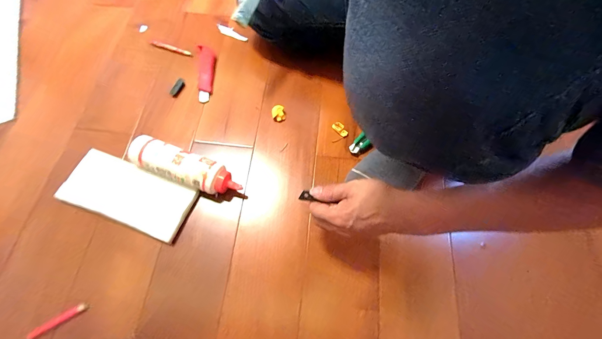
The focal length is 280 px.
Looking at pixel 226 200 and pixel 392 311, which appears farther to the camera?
pixel 226 200

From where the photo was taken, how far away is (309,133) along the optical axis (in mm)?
588

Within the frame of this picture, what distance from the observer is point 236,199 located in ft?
1.704

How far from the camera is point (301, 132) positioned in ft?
1.932

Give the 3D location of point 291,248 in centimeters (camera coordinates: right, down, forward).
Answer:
(-1.7, 13.8, 48.7)

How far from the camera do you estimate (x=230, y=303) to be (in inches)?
17.69

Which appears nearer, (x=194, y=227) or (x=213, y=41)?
(x=194, y=227)

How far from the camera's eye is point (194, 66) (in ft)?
2.147

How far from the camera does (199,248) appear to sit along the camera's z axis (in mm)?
488

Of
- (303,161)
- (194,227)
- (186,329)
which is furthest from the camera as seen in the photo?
(303,161)

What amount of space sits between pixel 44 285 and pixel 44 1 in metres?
0.772

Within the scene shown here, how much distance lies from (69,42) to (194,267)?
641mm

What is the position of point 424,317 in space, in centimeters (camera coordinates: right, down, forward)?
(21.2, 25.4, 47.5)

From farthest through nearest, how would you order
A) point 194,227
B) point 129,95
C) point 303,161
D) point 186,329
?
point 129,95
point 303,161
point 194,227
point 186,329

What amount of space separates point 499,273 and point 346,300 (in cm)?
27.3

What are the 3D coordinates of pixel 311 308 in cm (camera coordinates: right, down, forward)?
(1.7, 22.7, 45.4)

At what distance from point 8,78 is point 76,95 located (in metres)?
0.164

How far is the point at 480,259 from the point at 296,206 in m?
0.339

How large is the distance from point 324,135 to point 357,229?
26.3 centimetres

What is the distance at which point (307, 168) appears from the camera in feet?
1.802

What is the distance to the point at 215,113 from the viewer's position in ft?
1.987

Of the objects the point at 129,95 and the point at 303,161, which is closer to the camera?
the point at 303,161

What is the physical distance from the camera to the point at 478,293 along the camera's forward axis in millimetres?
472
